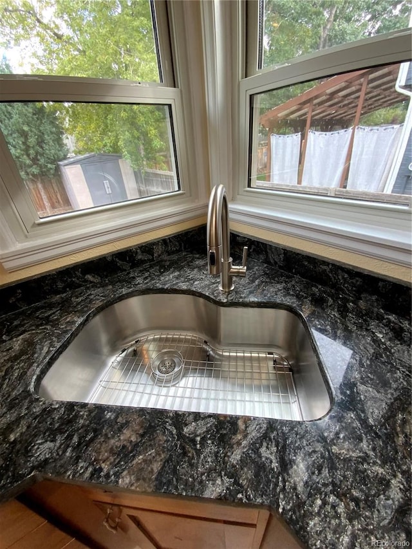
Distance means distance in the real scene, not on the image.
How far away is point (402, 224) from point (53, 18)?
1.15 meters

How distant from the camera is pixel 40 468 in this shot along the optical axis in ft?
1.38

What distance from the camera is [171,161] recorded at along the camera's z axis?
1042 mm

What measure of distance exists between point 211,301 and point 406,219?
626 millimetres

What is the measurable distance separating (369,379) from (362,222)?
461 mm

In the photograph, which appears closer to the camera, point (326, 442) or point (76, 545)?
point (326, 442)

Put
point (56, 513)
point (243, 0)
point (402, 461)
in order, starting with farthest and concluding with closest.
point (243, 0), point (56, 513), point (402, 461)

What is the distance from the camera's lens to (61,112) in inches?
29.6

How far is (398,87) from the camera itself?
0.61m

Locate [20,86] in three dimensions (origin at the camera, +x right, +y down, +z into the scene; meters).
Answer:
(-0.53, -0.53, 0.67)

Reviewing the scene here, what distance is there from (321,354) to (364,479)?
254mm

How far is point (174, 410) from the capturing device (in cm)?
50

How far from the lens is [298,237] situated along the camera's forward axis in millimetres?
849

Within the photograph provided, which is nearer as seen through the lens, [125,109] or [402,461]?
[402,461]

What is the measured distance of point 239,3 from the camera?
78 cm

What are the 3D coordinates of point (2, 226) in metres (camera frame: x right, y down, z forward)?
(-0.64, -0.15, 0.74)

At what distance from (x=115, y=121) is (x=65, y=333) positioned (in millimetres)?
755

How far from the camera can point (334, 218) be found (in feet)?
2.58

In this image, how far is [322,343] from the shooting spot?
63 cm

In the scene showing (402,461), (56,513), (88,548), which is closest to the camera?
(402,461)

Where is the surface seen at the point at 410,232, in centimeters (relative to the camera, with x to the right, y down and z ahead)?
(56, -12, 65)

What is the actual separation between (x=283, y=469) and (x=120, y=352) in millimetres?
685

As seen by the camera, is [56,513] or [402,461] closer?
[402,461]
